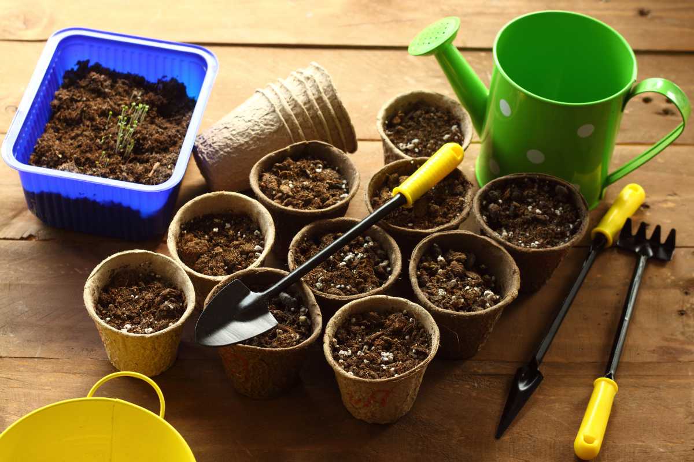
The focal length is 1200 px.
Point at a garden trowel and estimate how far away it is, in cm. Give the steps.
Location: (253, 306)
Edges: (199, 342), (461, 151)
Size in pixels = √((461 - 199)² + (342 - 151)²) = 324 px
Real size ≈ 22.9 cm
Depth = focal length · real size / size in pixels = 1200 · 22.9 / 324 = 84.8 cm
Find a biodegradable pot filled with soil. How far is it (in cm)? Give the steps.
Location: (275, 344)
Edges: (257, 397), (287, 272)
Size in pixels = √((287 - 257)² + (397 - 272)²) = 129 px
Real size ≈ 9.1 cm
Depth = focal length · real size / size in pixels = 1200 · 9.1 / 129 = 84.7 cm
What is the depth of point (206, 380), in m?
0.88
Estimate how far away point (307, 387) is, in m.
0.88
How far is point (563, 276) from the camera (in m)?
0.95
